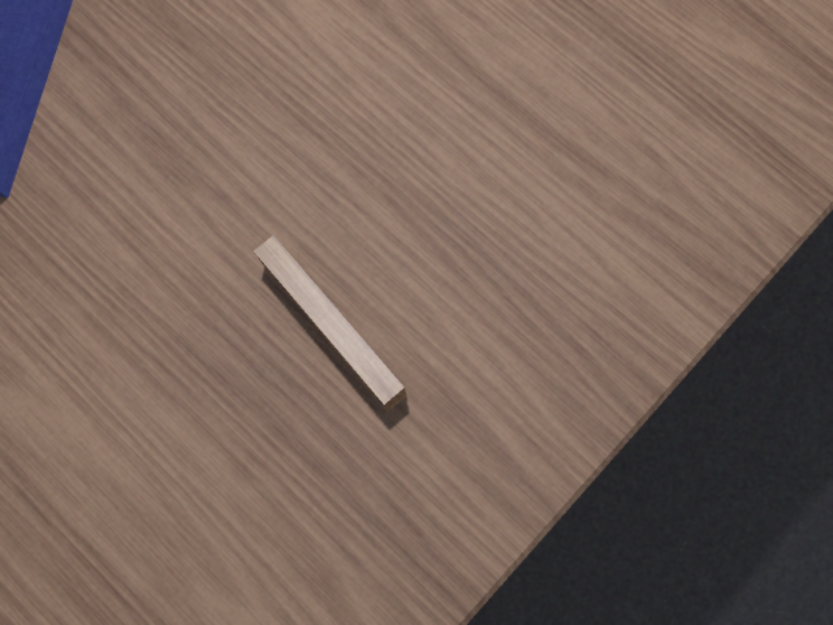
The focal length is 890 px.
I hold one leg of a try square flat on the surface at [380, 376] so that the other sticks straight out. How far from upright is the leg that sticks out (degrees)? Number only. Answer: 0
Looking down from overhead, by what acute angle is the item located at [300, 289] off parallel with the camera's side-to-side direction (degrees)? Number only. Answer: 50
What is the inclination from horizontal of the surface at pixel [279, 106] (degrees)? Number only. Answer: 0
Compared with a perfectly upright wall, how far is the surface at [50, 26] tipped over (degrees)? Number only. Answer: 0
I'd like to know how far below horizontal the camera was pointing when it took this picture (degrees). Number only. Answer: 76
